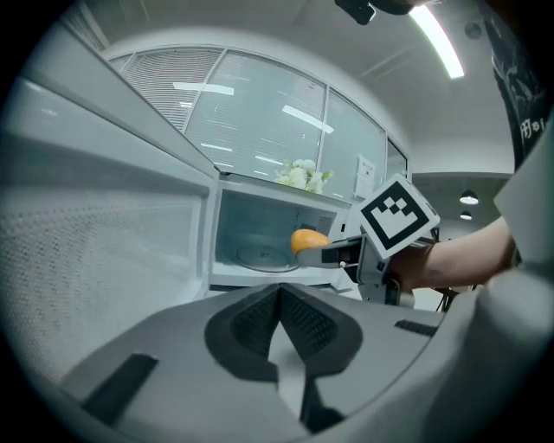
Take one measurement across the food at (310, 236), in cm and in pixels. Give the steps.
Physical size ~ 5.8 cm
Edges: (291, 242), (322, 234)
Size in pixels = sqrt((322 - 291)**2 + (242 - 234)**2) = 32 px
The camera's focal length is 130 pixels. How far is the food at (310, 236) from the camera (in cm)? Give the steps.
Depth = focal length * physical size / size in pixels = 130 * 5.8 / 32 = 23.6 cm
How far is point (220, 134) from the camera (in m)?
0.776
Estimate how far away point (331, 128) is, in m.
1.039
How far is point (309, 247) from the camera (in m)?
0.210
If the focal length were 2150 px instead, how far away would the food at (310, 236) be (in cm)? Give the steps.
Depth = focal length * physical size / size in pixels = 2150 * 5.8 / 32 = 389.7 cm
